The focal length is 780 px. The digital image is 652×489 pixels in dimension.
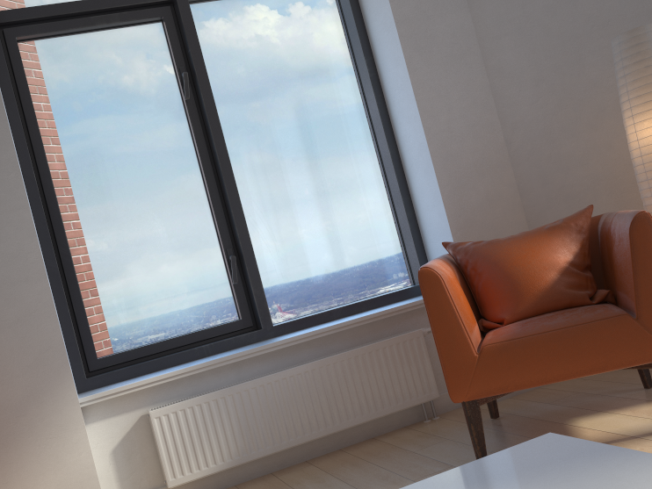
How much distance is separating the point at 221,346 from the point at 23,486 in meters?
1.12

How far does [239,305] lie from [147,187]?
2.53ft

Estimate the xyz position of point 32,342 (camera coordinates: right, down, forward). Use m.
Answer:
(-1.25, 0.42, 3.32)

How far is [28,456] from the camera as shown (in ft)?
10.7

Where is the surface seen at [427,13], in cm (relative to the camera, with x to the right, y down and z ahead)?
(53, -121, 410)

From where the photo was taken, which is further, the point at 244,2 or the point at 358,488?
the point at 244,2

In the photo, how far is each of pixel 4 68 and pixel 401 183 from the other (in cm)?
211

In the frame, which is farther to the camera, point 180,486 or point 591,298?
point 180,486

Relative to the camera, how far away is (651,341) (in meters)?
2.80

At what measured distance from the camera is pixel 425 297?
298 cm

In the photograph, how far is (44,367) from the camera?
3322mm

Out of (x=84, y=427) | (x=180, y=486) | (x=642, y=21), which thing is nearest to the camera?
(x=84, y=427)

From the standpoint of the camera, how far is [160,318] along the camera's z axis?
13.0 feet

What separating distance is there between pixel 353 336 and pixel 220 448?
866 millimetres

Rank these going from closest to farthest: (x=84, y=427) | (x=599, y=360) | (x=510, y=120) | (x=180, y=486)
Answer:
1. (x=599, y=360)
2. (x=84, y=427)
3. (x=180, y=486)
4. (x=510, y=120)

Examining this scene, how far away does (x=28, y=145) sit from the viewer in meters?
3.82

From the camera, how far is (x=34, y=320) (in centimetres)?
333

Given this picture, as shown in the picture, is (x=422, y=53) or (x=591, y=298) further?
(x=422, y=53)

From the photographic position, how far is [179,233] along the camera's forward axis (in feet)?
13.2

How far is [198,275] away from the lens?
404 centimetres

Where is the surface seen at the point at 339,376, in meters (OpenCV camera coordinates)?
(0.07, 0.64, 3.78)

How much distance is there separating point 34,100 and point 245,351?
1645mm

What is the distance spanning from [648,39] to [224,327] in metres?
2.40
